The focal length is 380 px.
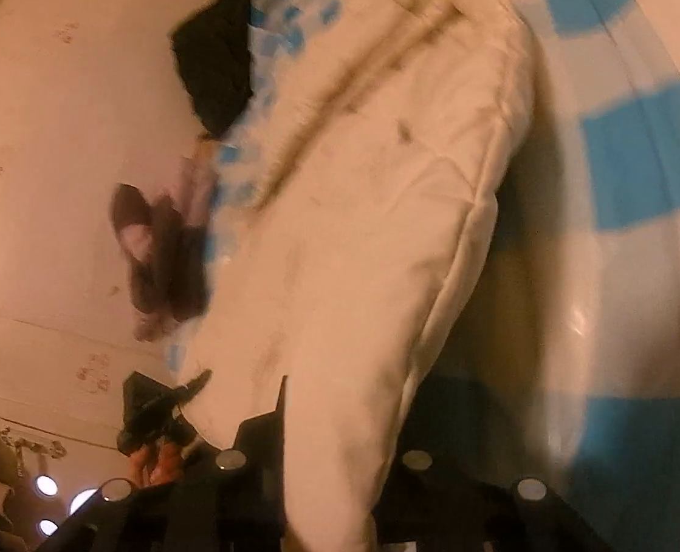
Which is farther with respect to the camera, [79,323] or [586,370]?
[79,323]

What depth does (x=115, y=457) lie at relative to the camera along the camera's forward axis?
780 millimetres

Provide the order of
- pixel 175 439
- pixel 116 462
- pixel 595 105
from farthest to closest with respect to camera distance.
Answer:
1. pixel 116 462
2. pixel 175 439
3. pixel 595 105

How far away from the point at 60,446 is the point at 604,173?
1.134 meters

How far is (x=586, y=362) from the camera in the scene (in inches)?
3.80

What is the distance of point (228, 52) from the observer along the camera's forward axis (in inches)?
32.73

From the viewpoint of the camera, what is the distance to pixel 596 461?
0.269ft

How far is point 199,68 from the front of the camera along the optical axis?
860 mm

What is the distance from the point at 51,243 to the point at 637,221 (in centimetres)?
109.5

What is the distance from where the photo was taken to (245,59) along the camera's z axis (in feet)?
2.729

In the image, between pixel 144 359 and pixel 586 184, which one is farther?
pixel 144 359

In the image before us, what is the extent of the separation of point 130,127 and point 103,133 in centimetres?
8.3

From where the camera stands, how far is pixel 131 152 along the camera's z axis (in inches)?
35.39

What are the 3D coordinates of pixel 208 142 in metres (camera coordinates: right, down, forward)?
(-0.355, -0.371, 0.936)

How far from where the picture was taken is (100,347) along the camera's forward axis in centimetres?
80.8

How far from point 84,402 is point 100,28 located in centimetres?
116.6

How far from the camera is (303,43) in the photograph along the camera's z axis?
65.0 centimetres

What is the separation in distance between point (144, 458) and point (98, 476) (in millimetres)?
607

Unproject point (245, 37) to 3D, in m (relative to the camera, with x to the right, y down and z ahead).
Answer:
(-0.233, -0.615, 0.796)

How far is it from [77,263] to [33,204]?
22.8cm

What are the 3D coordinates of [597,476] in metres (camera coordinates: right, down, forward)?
(0.078, 0.058, 0.079)

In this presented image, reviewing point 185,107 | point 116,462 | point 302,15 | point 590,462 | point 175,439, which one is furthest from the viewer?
point 185,107

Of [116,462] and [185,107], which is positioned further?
[185,107]
